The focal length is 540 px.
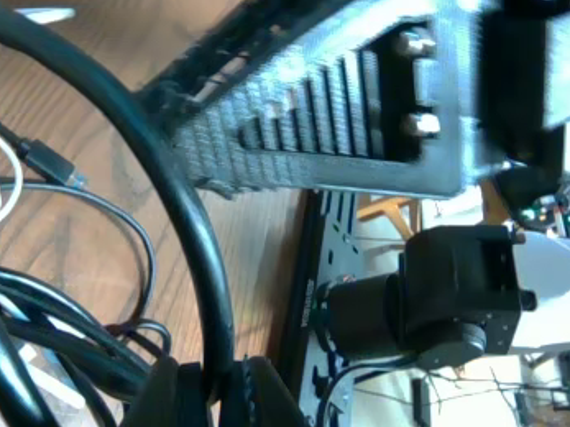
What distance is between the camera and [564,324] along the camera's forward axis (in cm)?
34.6

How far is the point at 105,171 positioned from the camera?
32.9cm

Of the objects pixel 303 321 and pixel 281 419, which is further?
pixel 303 321

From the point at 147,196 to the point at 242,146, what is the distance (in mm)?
238

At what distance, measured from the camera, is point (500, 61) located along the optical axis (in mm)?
135

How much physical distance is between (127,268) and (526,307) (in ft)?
0.810

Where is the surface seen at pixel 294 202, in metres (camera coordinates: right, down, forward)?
(0.008, -0.010, 0.515)

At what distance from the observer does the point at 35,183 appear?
0.913 ft

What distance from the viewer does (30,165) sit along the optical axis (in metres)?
0.276

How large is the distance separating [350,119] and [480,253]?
265 mm

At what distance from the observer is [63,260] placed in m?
0.285

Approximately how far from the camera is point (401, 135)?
0.137m

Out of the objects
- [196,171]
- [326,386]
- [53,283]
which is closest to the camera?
[196,171]

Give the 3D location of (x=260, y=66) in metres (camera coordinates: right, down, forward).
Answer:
(-0.006, -0.034, 0.122)

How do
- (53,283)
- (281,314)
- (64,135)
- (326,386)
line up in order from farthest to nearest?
1. (281,314)
2. (326,386)
3. (64,135)
4. (53,283)

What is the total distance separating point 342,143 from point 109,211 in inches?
8.79

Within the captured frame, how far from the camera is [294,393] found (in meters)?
0.389

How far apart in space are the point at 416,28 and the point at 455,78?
15mm

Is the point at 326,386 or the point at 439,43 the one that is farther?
the point at 326,386

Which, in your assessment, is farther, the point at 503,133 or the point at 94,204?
the point at 94,204

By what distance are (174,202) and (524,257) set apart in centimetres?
33.0

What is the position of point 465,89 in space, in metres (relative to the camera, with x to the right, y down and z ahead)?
(0.042, -0.030, 0.133)

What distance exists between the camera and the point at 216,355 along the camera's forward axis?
8.8 cm
